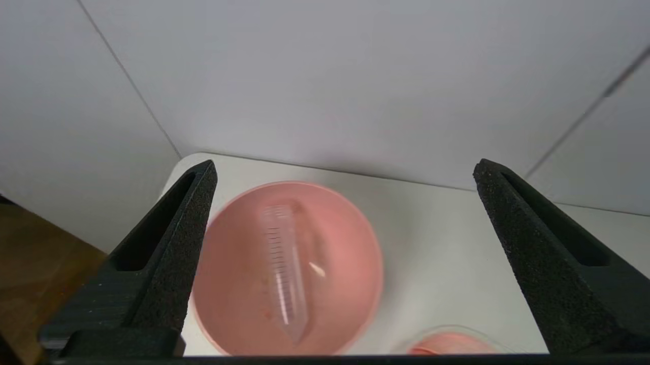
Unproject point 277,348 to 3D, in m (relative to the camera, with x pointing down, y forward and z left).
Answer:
(0.139, 0.268, 0.036)

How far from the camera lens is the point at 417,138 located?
312 millimetres

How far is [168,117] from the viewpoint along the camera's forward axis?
0.353 meters

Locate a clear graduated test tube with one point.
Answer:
[284, 263]

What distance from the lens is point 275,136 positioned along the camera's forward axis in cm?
35.2

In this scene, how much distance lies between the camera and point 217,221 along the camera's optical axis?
0.279m

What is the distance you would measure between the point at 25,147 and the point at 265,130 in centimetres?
37.3

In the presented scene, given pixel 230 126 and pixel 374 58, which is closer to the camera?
pixel 374 58

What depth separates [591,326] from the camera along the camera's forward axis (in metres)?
0.065

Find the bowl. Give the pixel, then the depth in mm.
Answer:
(345, 244), 303 mm

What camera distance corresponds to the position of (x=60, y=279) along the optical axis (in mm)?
1077

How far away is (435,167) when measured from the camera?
34.4cm

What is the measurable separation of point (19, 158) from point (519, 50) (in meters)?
0.650

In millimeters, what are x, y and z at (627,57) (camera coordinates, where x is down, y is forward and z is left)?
(-79, 210, -198)

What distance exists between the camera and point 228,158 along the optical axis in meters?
0.400

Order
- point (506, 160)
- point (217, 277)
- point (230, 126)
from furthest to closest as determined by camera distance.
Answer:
point (230, 126) > point (506, 160) > point (217, 277)

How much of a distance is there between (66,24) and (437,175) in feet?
1.214

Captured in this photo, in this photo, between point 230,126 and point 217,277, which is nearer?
point 217,277

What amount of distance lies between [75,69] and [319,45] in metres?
0.242
